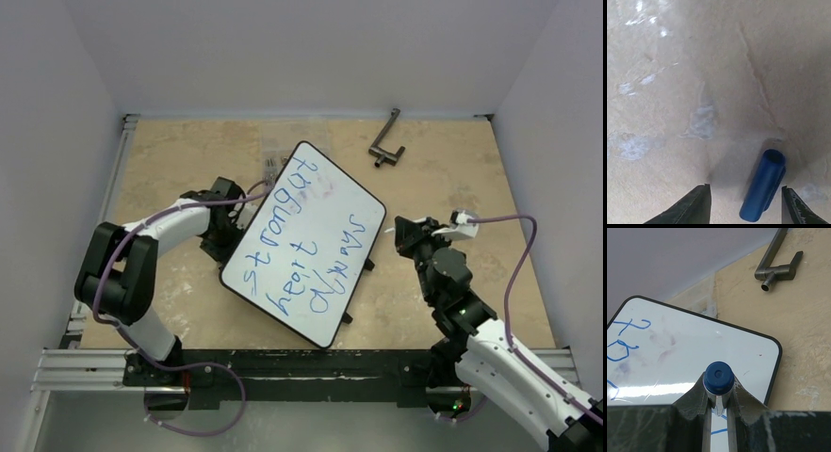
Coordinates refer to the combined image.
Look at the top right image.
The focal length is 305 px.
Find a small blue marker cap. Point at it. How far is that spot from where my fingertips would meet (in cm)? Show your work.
Where the fingertips would meet: at (744, 193), depth ≈ 14.8 cm
Small blue marker cap: at (764, 184), depth ≈ 14.6 cm
Forward = object depth − fingertip depth = 14.6 − 14.8 = -0.2 cm
Right of the fingertips ≈ 1.0 cm
Down from the fingertips ≈ -0.4 cm
Distance = √(forward² + right² + down²) = √((-0.2)² + 1.0² + (-0.4)²) = 1.1 cm
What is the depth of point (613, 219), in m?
0.17
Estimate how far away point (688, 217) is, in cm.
10.1
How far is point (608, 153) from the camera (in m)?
0.14
